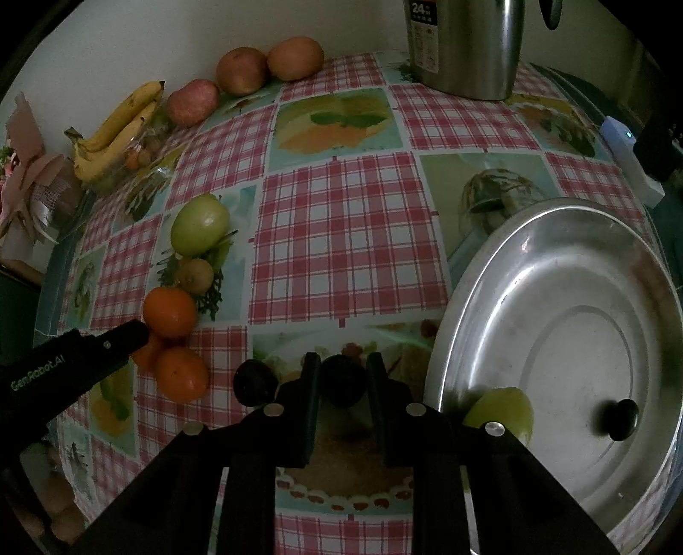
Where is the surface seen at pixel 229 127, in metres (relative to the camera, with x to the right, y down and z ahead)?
(-0.130, -0.194, 0.241)

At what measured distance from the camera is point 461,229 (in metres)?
0.150

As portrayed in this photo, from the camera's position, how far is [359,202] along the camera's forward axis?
0.170 m

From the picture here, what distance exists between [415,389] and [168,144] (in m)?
0.434

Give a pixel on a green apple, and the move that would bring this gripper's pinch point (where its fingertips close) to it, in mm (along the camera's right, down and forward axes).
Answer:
(198, 223), offset (-100, -85, 30)

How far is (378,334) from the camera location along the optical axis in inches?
5.59

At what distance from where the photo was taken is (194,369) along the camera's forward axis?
138mm

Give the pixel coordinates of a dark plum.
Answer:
[621,419]

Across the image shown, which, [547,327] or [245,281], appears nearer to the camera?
[547,327]

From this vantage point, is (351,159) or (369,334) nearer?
(369,334)

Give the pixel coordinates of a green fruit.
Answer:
(504, 411)

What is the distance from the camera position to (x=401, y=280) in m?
0.149

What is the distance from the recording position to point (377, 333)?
0.142 m

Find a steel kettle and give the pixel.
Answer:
(465, 43)

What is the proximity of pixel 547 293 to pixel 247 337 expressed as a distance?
19.1 centimetres

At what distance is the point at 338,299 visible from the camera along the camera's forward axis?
15.3 centimetres

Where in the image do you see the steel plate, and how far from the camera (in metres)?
(555,362), 0.112 metres

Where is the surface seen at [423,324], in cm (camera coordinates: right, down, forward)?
(4.6, 1.7, 13.8)

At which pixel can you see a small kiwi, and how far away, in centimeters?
[194,276], 15.8 centimeters

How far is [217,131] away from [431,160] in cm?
24.8

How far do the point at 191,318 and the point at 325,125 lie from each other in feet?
0.645

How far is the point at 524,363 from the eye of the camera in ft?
0.385
